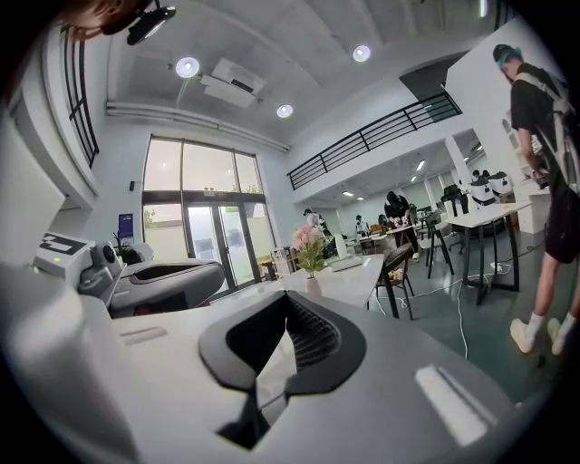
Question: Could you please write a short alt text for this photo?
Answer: A fisheye view of a bright, high-ceilinged workspace with tables, equipment, and a person standing on the right.

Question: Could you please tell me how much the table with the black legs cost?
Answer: I'm sorry, but I can't tell the table's price from the photo.

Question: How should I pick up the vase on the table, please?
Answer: Please grip the body of the vase gently but firmly, keeping it upright and avoiding the blooms.

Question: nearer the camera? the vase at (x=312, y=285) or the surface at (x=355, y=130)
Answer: the vase at (x=312, y=285)

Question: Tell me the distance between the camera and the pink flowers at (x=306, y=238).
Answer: 0.45 metres

